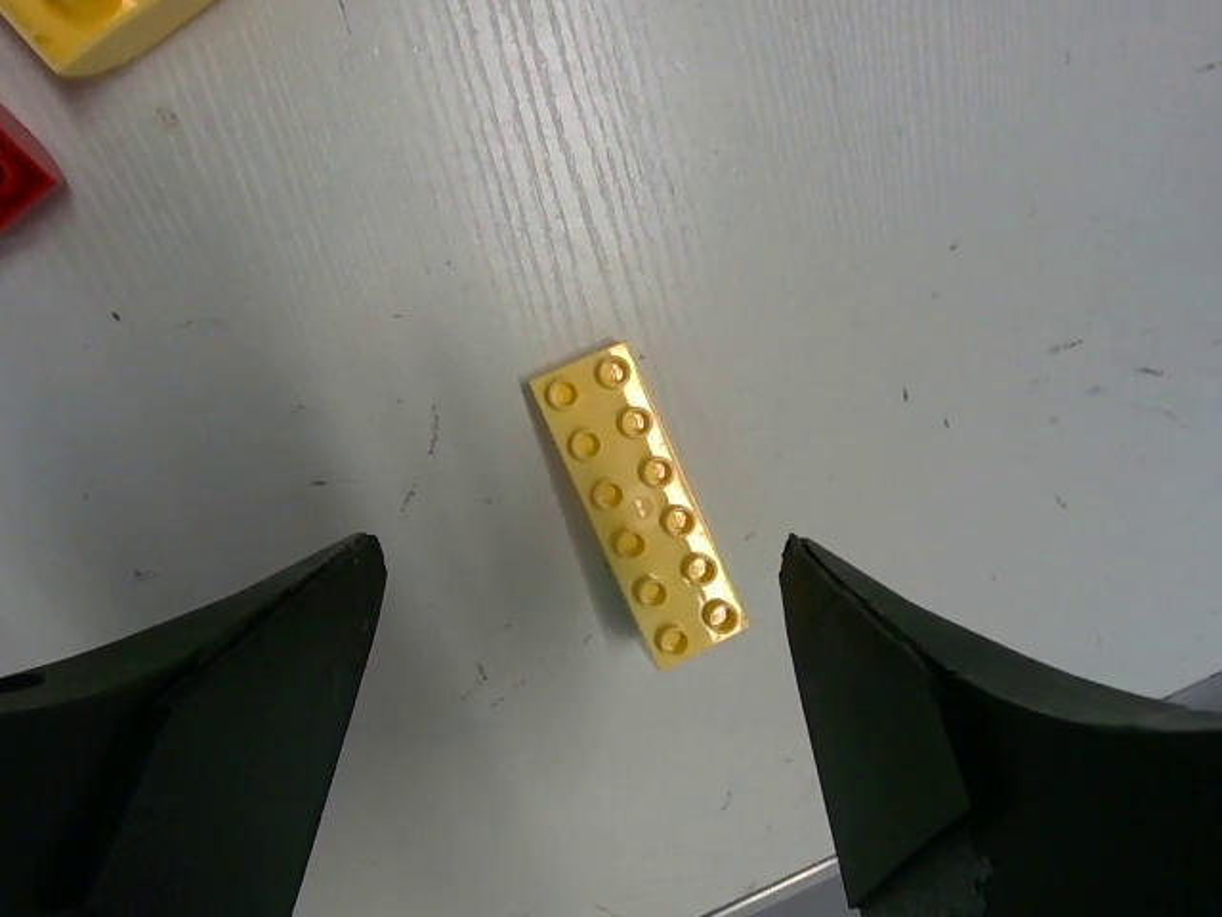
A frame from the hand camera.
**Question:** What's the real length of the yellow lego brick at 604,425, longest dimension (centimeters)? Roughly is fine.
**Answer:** 9 cm

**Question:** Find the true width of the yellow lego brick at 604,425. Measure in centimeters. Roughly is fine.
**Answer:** 3 cm

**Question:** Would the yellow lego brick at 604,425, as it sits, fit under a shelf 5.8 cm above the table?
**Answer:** Yes

